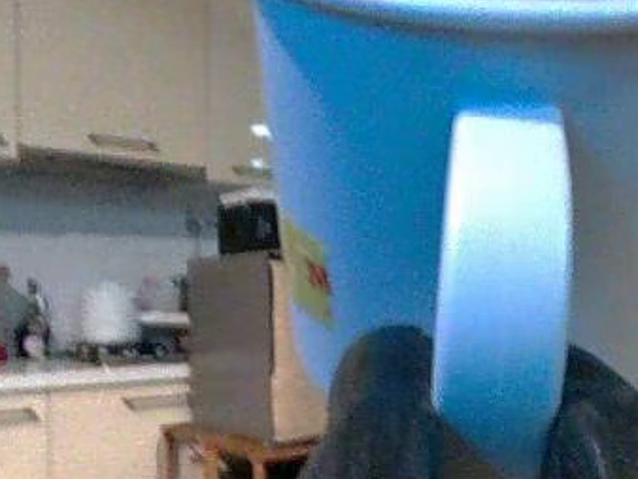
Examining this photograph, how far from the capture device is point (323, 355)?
0.133m

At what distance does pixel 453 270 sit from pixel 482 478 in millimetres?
22

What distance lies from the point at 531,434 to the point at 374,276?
0.153ft

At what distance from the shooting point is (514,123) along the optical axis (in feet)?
0.273

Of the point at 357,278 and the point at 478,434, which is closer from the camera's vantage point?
the point at 478,434

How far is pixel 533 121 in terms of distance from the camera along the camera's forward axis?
0.276 ft

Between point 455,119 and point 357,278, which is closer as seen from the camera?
point 455,119

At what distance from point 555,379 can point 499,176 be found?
21 mm

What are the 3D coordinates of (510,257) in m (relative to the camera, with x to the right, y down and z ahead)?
(0.019, 0.002, 0.073)

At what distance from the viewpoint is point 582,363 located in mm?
79

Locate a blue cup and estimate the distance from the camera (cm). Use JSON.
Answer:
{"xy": [514, 104], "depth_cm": 9.1}

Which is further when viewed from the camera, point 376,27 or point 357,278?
point 357,278

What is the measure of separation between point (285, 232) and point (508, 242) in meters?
0.067

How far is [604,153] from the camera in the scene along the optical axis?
95mm

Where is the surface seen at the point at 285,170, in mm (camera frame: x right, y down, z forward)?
(-5, -11, 126)

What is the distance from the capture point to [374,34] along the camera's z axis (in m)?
0.094

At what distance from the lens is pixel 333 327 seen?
0.128 meters

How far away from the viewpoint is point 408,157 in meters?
0.100
